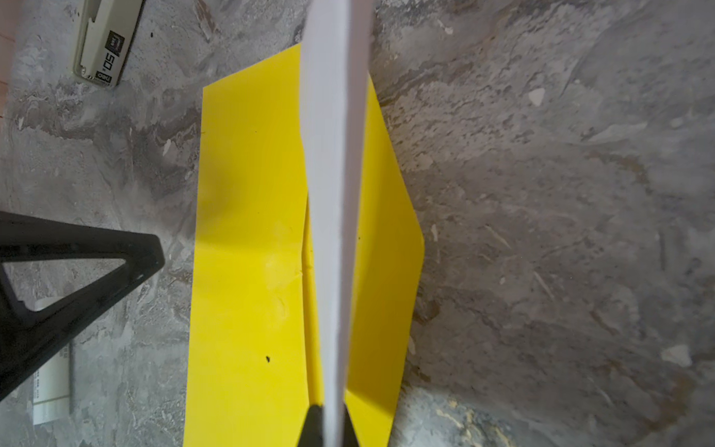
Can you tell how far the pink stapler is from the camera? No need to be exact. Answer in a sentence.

There isn't a pink stapler in this view.

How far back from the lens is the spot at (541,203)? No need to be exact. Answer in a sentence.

It's roughly 13 centimeters from the lens.

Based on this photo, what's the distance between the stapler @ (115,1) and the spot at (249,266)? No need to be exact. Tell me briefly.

Around 26 centimeters, point to point.

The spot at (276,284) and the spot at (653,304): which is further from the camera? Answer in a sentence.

The spot at (276,284) is further.

